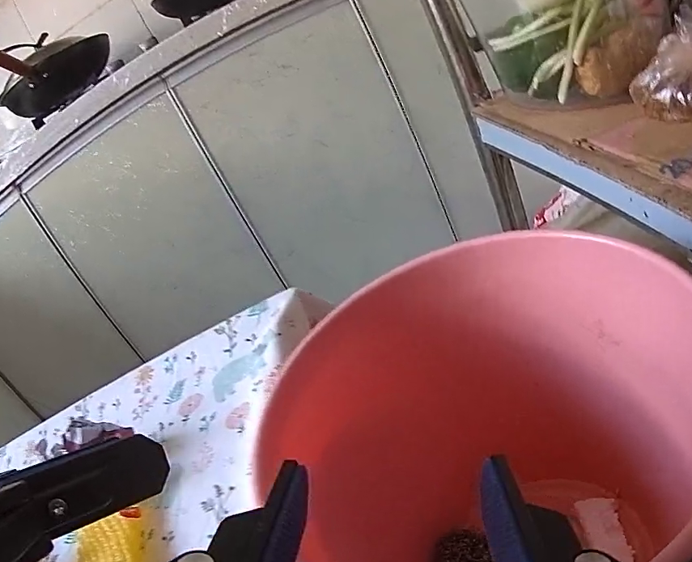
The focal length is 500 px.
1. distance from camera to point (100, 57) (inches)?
approximately 42.9 inches
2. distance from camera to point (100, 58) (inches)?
approximately 42.9 inches
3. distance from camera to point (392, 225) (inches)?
approximately 44.0 inches
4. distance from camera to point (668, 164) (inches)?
approximately 10.7 inches
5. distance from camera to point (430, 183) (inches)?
approximately 42.9 inches
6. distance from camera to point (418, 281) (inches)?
approximately 11.7 inches
